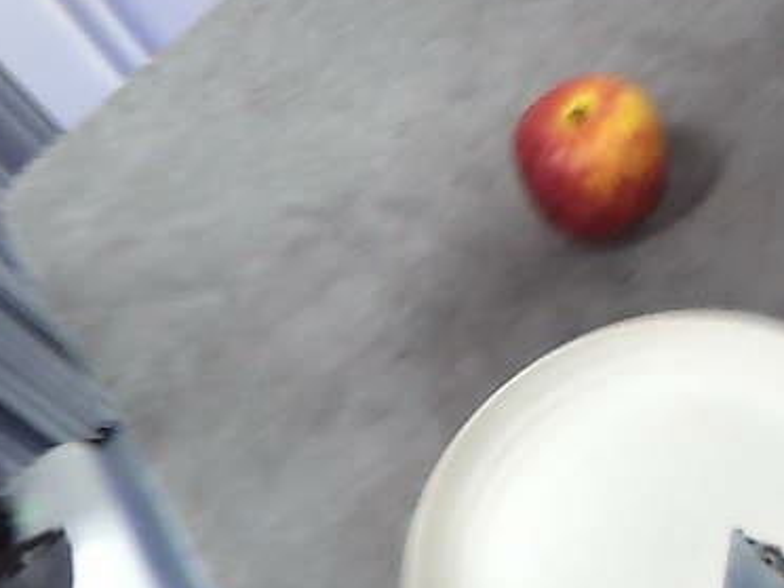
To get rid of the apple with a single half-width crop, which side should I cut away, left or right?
Right.
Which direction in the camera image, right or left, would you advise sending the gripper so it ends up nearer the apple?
Right.
